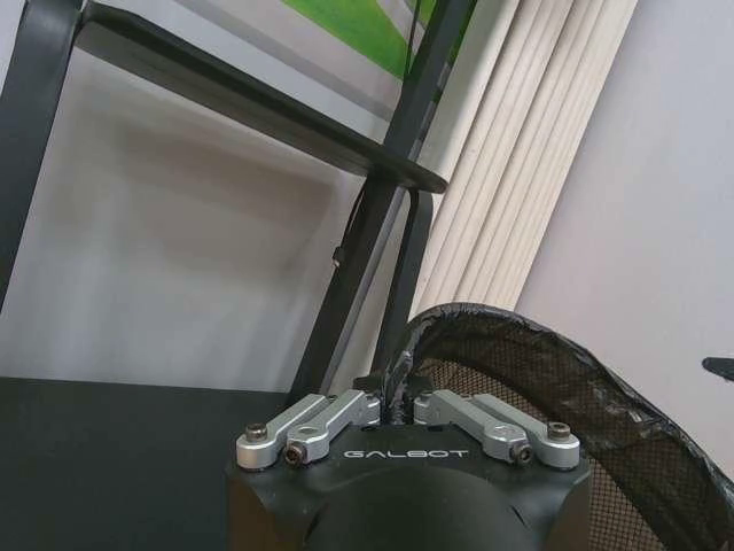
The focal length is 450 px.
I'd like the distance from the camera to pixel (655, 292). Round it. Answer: 0.90 metres.
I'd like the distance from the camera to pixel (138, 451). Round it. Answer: 0.62 metres.
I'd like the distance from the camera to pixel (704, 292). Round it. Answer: 0.84 metres.
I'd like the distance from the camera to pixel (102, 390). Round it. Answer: 0.72 metres.
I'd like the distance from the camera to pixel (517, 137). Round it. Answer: 0.94 metres.
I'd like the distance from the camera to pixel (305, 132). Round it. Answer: 0.58 metres.
